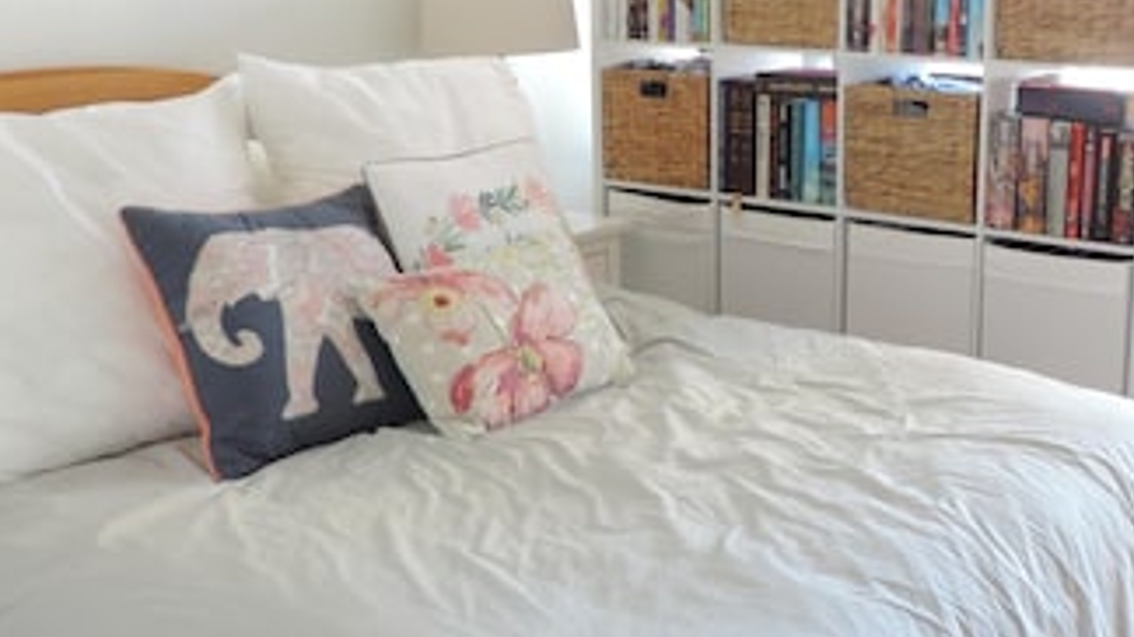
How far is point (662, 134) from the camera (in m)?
3.65
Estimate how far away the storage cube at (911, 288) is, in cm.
336.1
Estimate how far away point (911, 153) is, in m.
3.30
